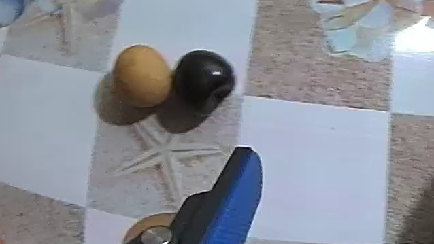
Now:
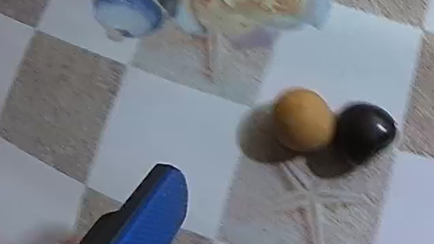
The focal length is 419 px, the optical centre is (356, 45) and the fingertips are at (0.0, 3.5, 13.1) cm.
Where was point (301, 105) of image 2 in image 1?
[133, 61]
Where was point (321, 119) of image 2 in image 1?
[153, 71]
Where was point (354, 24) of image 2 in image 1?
out of view
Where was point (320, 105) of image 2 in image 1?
[152, 57]
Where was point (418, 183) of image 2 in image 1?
[271, 127]
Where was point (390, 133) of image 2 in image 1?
[226, 77]
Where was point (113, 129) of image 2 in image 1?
out of view
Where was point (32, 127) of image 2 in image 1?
out of view
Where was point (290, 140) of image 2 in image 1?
[131, 97]
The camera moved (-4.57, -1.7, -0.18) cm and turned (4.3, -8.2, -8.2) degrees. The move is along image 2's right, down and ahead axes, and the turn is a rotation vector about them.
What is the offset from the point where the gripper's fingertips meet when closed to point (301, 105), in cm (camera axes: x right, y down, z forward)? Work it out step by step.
Same point in image 1: (133, 61)
Lens distortion: too large to triangulate
Depth ≈ 16.3 cm
Right of the camera = (x - centre x) × depth / focal length = (301 - 356) × 16.3 / 419 = -2.1 cm
Down from the camera = (y - centre y) × depth / focal length = (105 - 45) × 16.3 / 419 = 2.3 cm
From the fingertips = (right, down, depth) - fingertips = (-2.1, 2.3, 16.3) - (0.0, 3.5, 13.1) = (-2.1, -1.2, 3.2) cm
Between the fingers? no
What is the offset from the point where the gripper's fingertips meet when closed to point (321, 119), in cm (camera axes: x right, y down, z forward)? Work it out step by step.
Same point in image 1: (153, 71)
Lens distortion: too large to triangulate
Depth ≈ 16.4 cm
Right of the camera = (x - centre x) × depth / focal length = (321 - 356) × 16.4 / 419 = -1.4 cm
Down from the camera = (y - centre y) × depth / focal length = (119 - 45) × 16.4 / 419 = 2.9 cm
From the fingertips = (right, down, depth) - fingertips = (-1.4, 2.9, 16.4) - (0.0, 3.5, 13.1) = (-1.4, -0.6, 3.3) cm
Between the fingers? no
